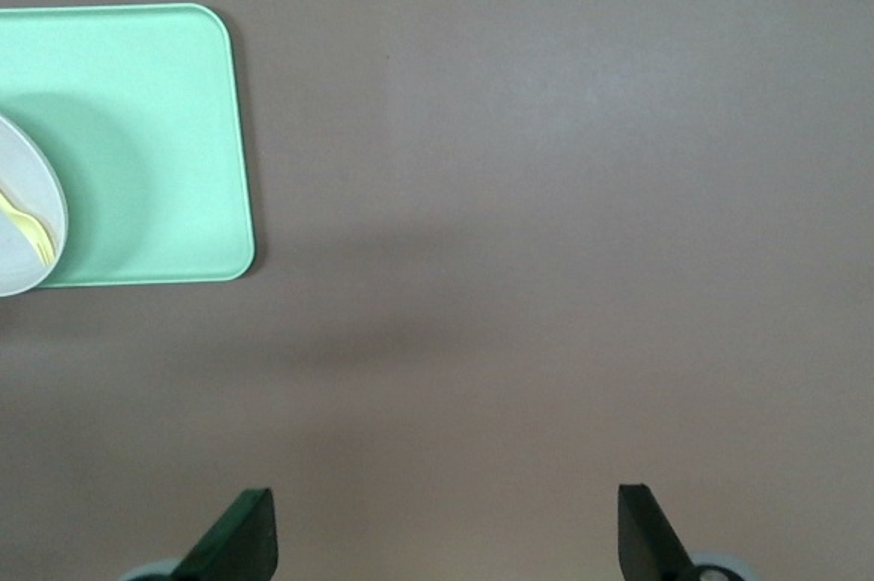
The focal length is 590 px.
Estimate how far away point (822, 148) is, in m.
0.580
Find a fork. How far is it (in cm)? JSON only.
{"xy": [35, 234], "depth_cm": 58.7}
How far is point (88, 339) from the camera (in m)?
0.622
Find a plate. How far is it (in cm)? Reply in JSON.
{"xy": [27, 181], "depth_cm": 57.7}
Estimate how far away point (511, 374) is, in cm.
63.2
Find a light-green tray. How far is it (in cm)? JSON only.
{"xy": [122, 91], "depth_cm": 56.3}
